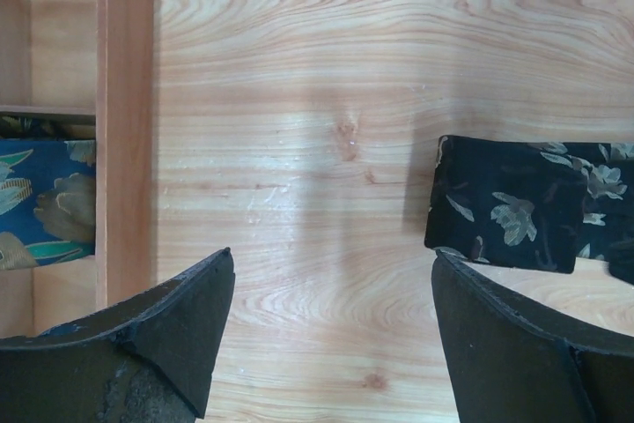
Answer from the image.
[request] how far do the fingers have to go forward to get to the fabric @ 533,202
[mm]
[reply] approx. 47 mm
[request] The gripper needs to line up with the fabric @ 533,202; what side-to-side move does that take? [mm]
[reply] 102 mm to the right
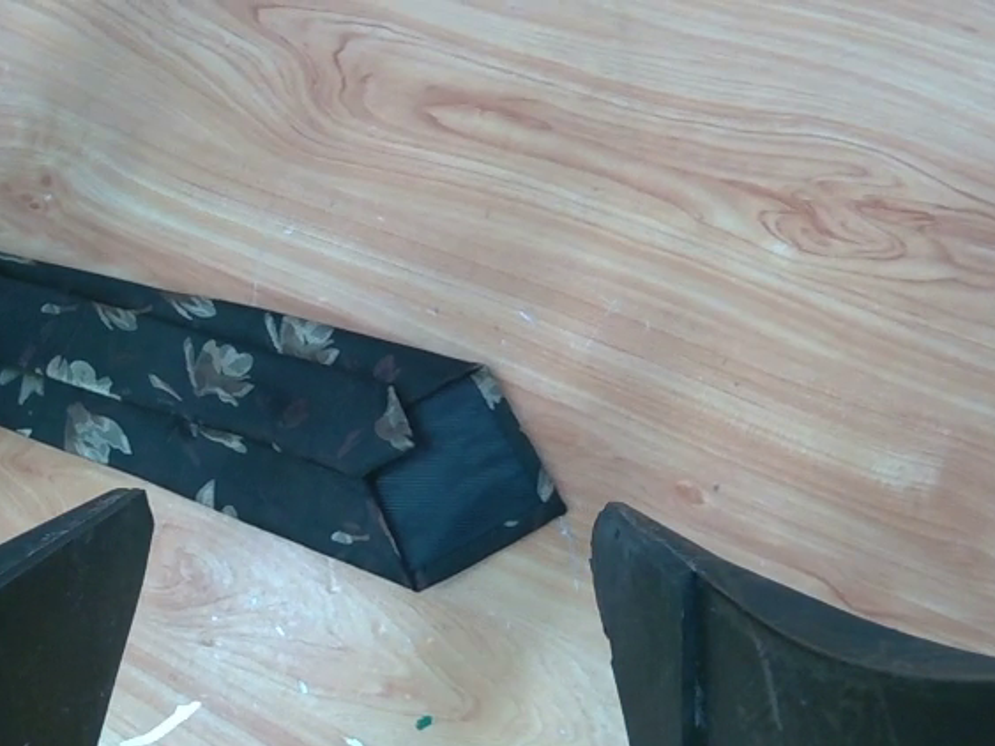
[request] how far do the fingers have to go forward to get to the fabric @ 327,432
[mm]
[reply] approx. 81 mm
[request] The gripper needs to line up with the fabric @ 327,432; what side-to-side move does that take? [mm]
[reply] 17 mm to the left
